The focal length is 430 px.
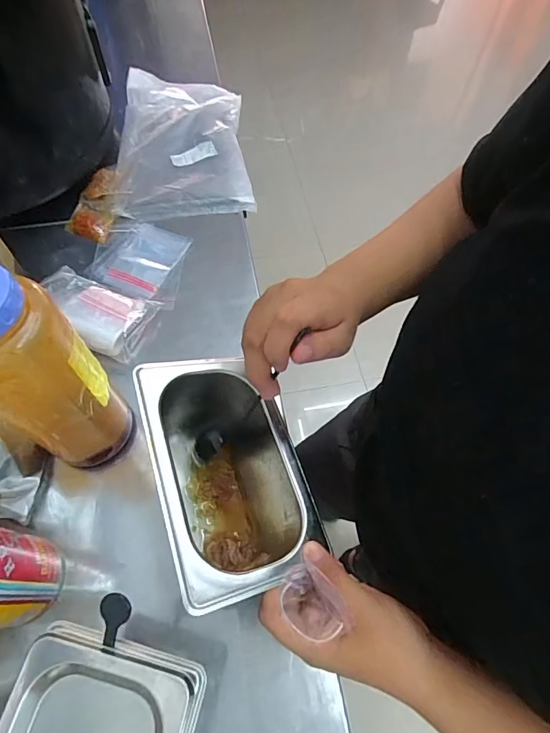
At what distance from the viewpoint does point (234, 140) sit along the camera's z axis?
64.3 centimetres

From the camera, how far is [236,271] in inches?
22.20

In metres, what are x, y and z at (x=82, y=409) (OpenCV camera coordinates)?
(-0.156, 0.035, 0.349)

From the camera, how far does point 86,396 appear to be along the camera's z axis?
1.134ft

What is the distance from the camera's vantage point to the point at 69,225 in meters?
0.58

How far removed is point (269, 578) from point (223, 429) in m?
0.15

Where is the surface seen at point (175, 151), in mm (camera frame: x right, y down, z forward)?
(-144, -312, 628)

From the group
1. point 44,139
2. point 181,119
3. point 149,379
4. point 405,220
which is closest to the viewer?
point 149,379

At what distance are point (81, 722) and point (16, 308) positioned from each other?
0.824 ft

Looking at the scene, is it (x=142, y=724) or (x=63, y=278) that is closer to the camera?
(x=142, y=724)

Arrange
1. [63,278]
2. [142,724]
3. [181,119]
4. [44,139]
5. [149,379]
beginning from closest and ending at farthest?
[142,724] → [149,379] → [63,278] → [44,139] → [181,119]

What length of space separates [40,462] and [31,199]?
376 mm

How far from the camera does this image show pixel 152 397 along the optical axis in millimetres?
324

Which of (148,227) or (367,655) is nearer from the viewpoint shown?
(367,655)

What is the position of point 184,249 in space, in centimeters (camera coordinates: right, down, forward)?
(-11.6, -15.1, 55.5)

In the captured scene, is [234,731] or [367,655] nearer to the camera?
[367,655]

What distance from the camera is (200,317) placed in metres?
0.52

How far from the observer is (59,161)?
597mm

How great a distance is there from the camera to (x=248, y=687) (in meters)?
0.35

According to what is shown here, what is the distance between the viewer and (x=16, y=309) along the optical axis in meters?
0.27

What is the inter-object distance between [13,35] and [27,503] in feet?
1.86

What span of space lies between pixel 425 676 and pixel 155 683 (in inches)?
6.45

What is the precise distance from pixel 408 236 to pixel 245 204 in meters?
0.30
